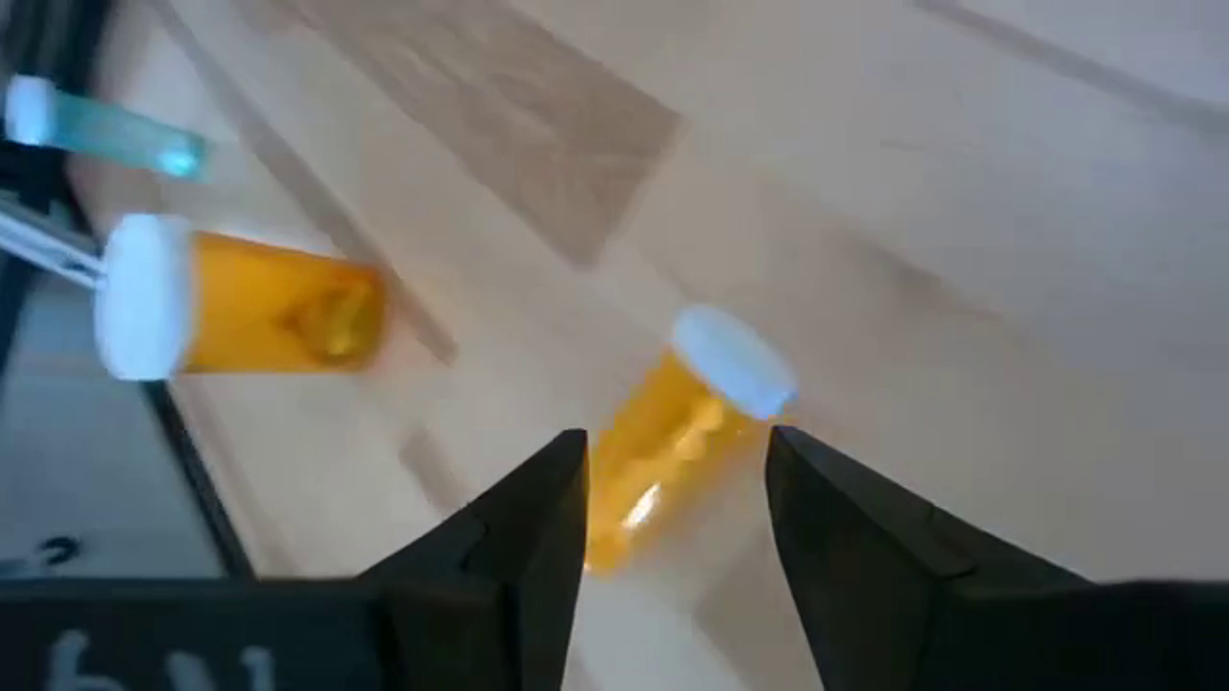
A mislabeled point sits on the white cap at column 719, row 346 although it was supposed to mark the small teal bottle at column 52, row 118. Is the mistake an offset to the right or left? right
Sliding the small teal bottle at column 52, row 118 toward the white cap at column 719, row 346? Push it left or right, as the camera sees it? right
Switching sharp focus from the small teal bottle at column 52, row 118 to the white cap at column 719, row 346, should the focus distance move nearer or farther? nearer
